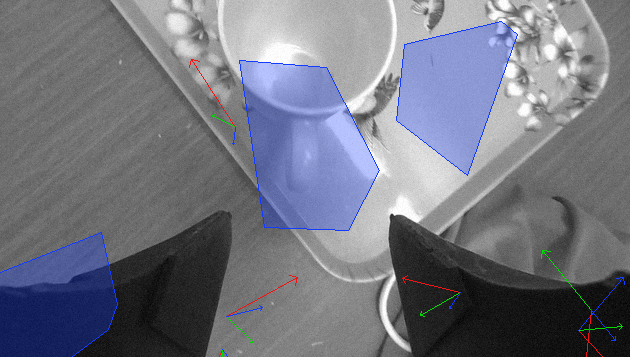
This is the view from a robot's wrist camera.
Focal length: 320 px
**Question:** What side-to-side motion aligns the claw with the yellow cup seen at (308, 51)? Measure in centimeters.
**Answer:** left by 0.2 cm

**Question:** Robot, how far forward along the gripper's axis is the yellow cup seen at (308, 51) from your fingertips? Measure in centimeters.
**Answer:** 14.6 cm

